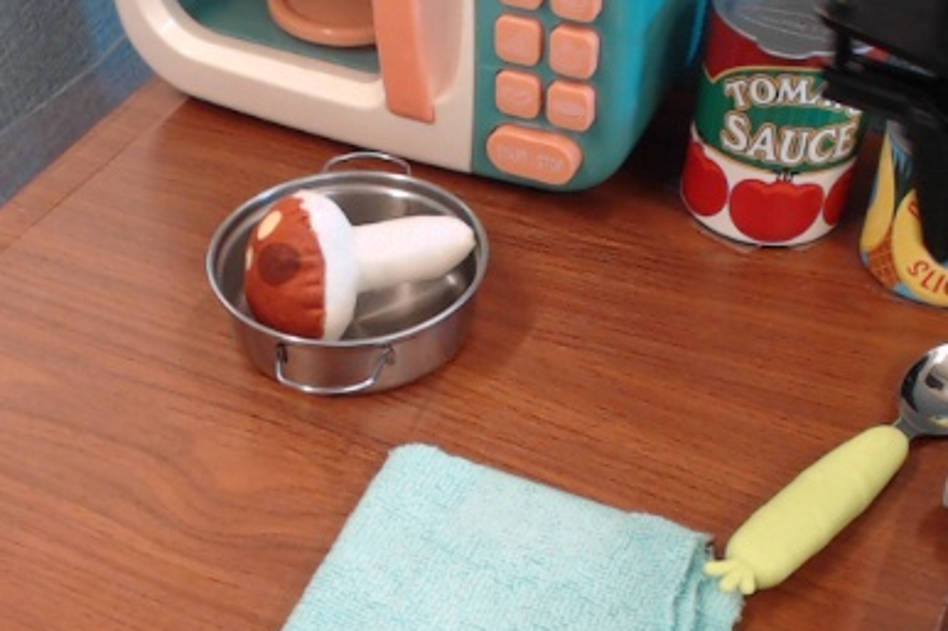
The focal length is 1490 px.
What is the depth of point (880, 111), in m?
0.42
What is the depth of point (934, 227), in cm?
42.4
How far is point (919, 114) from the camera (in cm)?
39.9
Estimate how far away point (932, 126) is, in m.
0.40
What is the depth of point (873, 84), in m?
0.41
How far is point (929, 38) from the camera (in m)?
0.39
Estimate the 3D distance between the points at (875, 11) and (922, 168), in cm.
4.4
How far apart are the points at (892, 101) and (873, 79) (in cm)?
0.8
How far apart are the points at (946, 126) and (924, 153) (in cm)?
1.1
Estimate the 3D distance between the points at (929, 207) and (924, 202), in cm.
0.2
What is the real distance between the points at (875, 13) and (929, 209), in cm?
5.6
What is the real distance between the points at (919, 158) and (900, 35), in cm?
3.3
